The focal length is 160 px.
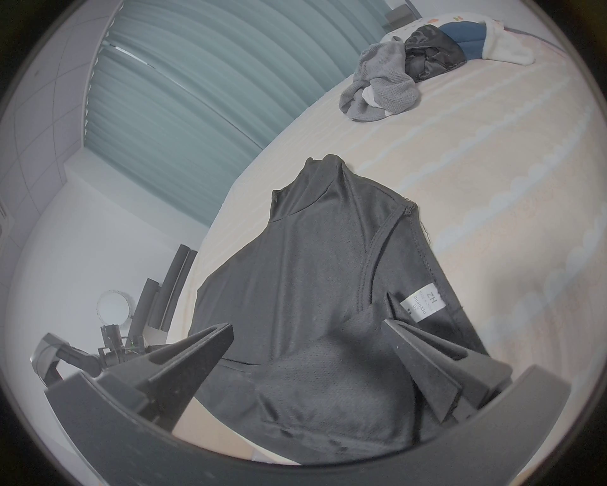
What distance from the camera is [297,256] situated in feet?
0.71

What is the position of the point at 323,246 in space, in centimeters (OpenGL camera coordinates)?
(2.4, -0.3, -19.3)

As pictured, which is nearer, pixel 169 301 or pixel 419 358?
pixel 419 358

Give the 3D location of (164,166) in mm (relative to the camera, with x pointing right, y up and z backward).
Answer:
(-1727, 960, -1537)

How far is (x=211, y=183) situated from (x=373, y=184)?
7.031 feet

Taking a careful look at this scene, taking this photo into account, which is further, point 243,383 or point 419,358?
point 243,383

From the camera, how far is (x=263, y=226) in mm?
366

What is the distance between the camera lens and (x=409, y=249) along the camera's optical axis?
12.3 centimetres

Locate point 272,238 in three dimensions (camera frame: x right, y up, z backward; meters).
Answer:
(-0.054, 0.009, -0.288)

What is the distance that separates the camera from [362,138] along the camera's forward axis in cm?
25.5

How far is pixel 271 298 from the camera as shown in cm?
21.4

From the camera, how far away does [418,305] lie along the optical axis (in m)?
0.10

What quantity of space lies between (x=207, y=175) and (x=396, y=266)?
216.1 cm

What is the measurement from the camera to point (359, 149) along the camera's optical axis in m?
0.24

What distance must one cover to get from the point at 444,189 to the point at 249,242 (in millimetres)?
377

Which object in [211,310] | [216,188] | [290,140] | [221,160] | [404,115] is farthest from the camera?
[216,188]

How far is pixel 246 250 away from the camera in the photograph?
0.36 m

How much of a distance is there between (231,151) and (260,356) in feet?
5.99

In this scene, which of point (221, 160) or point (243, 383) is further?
point (221, 160)

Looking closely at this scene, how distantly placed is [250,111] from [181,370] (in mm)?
1701

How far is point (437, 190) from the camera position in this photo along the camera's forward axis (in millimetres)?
126

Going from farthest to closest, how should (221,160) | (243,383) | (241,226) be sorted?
(221,160)
(241,226)
(243,383)

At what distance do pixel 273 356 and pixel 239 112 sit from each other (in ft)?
5.66
